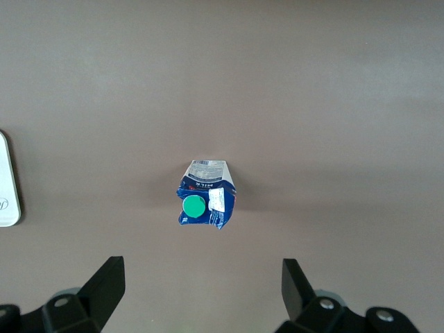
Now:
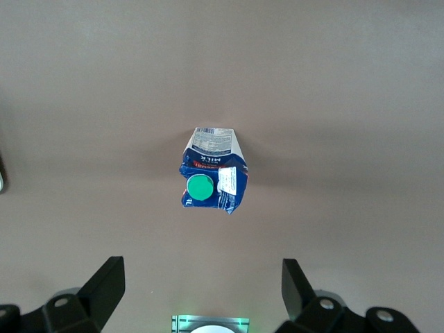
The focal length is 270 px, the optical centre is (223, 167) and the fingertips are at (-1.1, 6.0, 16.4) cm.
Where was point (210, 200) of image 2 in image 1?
[203, 218]
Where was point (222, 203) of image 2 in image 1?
[213, 220]
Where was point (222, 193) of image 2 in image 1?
[213, 211]
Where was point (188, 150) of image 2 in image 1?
[184, 178]
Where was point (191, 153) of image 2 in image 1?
[187, 180]
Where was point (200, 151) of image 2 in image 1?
[196, 179]
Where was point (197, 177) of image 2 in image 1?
[191, 197]
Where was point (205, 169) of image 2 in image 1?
[198, 190]
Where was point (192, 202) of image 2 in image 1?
[187, 220]
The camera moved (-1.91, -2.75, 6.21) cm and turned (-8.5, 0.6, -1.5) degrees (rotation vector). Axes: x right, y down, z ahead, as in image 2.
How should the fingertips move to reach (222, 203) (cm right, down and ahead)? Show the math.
In image 1: (213, 220)
Lens distortion: small
Without the rotation = (213, 220) rotated by (8.5, -0.6, 1.5) degrees = (210, 179)
Disparity in y = 179 - 203 = -24 px
Pixels from centre = 179 - 167 = 12 px
Depth = (focal length * move down - pixels from centre * move ahead) / disparity = (270 * (-2.75) - 12 * 6.21) / (-24) = (-742.5 - 74.52) / (-24) = -817.02 / (-24) = 34.0 cm
Right of the camera = (x - centre x) * depth / focal length = (222 - 223) * 34.0 / 270 = -0.1 cm
Down from the camera = (y - centre y) * depth / focal length = (203 - 167) * 34.0 / 270 = 4.5 cm
Offset = (right, down, depth) - fingertips = (-0.1, 4.5, 34.0) - (-1.1, 6.0, 16.4) = (1.0, -1.5, 17.6) cm
Would closing now pinch that exact spot? no
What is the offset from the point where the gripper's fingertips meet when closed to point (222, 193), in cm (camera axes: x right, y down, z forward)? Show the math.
In image 1: (213, 211)
Lens distortion: small
Without the rotation = (213, 211) rotated by (8.5, -0.6, 1.5) degrees = (210, 170)
Disparity in y = 170 - 193 = -23 px
Pixels from centre = 170 - 167 = 3 px
Depth = (focal length * move down - pixels from centre * move ahead) / disparity = (270 * (-2.75) - 3 * 6.21) / (-23) = (-742.5 - 18.63) / (-23) = -761.13 / (-23) = 33.1 cm
Right of the camera = (x - centre x) * depth / focal length = (222 - 223) * 33.1 / 270 = -0.1 cm
Down from the camera = (y - centre y) * depth / focal length = (193 - 167) * 33.1 / 270 = 3.2 cm
Offset = (right, down, depth) - fingertips = (-0.1, 3.2, 33.1) - (-1.1, 6.0, 16.4) = (1.0, -2.8, 16.7) cm
Would closing now pinch that exact spot? no
